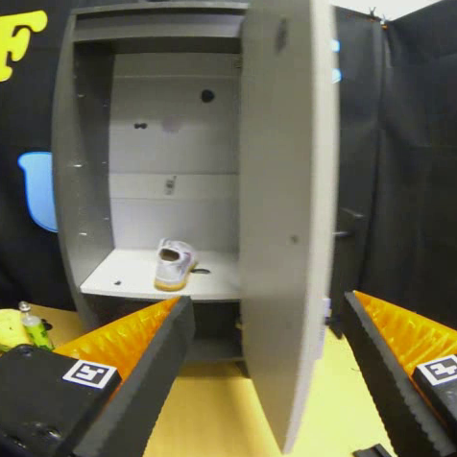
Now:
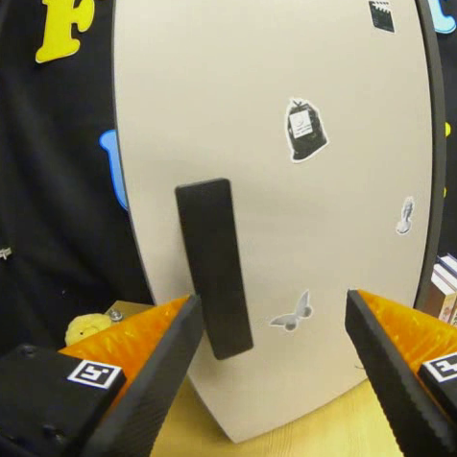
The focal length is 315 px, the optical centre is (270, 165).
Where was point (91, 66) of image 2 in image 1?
[20, 93]
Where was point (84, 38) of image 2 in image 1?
[16, 67]
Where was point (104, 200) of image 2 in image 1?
[19, 214]
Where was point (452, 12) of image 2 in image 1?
[341, 65]
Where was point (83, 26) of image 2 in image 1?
[16, 55]
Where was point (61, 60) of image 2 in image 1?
out of view
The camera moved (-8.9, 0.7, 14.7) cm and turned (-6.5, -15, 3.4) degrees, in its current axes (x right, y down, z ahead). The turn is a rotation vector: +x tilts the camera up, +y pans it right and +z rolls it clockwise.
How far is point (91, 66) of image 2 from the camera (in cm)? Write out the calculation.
Match in image 1: (20, 93)
Lens distortion: too large to triangulate
Estimated depth ~ 74.4 cm
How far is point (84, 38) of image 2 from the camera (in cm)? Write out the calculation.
Match in image 1: (16, 67)
Lens distortion: too large to triangulate
Estimated depth ~ 72.8 cm
